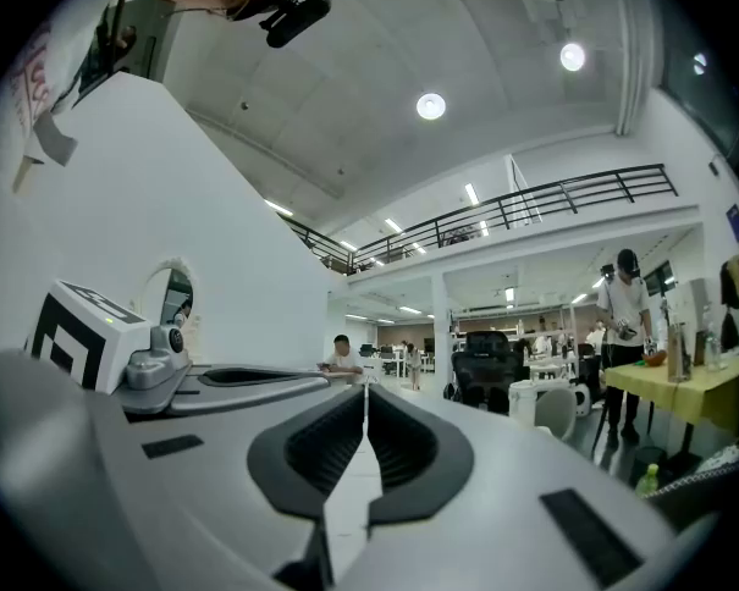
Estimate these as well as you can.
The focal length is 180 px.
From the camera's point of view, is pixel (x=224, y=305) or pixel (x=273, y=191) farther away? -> pixel (x=273, y=191)
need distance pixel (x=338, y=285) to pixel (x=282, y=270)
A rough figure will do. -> 289cm
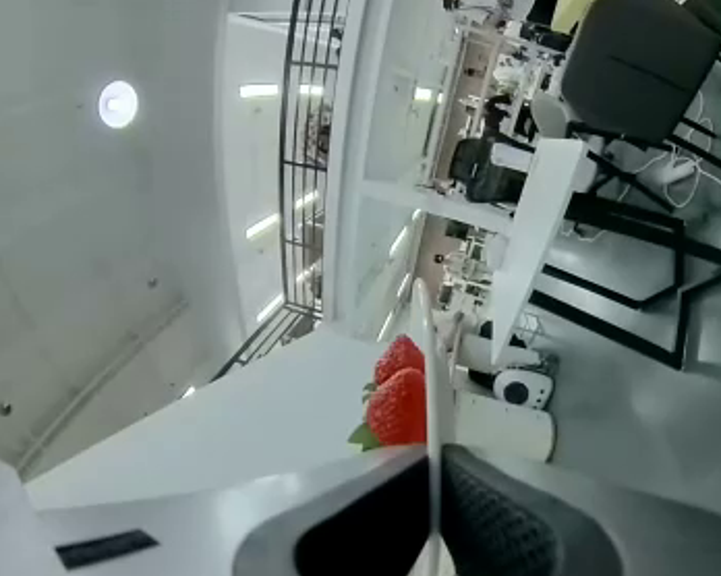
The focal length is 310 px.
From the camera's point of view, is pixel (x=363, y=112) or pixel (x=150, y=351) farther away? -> pixel (x=150, y=351)
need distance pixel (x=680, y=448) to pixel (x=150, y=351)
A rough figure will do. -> 720cm
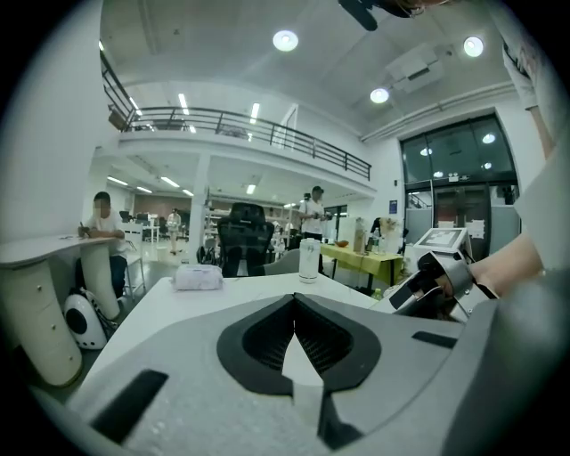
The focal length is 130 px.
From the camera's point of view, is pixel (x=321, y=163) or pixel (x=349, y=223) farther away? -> pixel (x=349, y=223)
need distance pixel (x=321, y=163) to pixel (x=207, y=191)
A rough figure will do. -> 302cm
